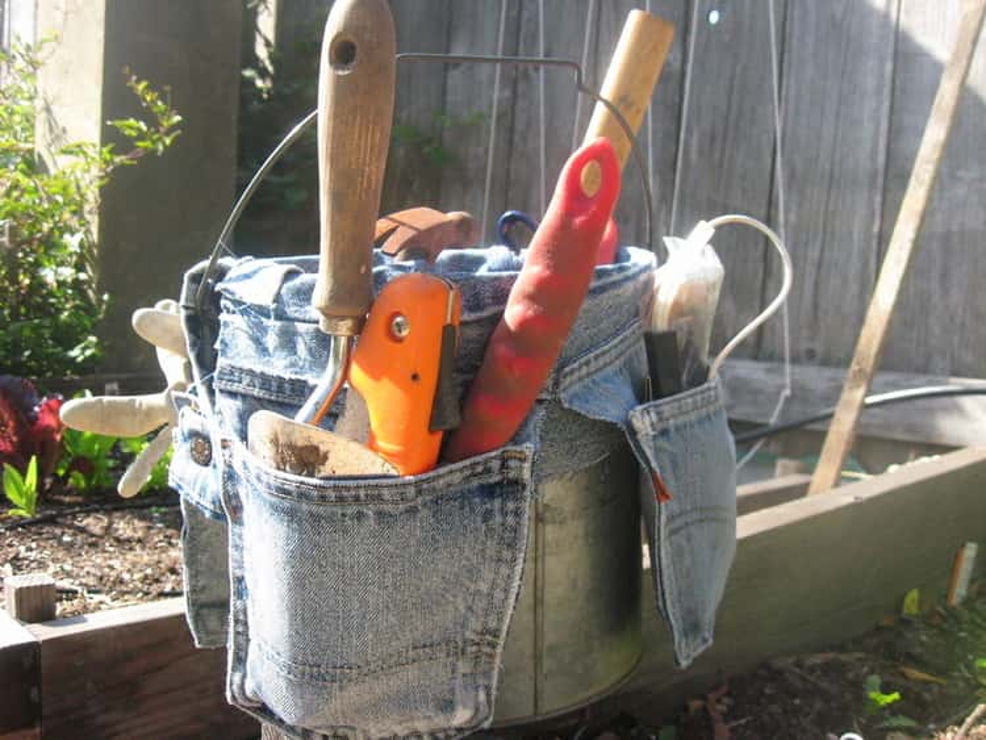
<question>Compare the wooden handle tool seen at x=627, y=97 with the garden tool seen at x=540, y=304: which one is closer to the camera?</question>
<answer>the garden tool</answer>
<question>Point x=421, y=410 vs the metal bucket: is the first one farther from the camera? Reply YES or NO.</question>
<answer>NO</answer>
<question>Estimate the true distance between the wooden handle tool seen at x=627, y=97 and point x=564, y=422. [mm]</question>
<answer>around 190 millimeters</answer>
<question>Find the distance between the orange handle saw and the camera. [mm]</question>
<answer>around 697 millimeters</answer>
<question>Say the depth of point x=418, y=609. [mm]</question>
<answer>around 724 millimeters</answer>
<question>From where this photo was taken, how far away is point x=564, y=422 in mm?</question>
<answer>around 788 millimeters</answer>
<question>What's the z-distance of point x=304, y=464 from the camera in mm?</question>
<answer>around 711 millimeters</answer>
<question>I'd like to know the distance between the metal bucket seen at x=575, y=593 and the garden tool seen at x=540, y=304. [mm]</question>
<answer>around 178 millimeters</answer>
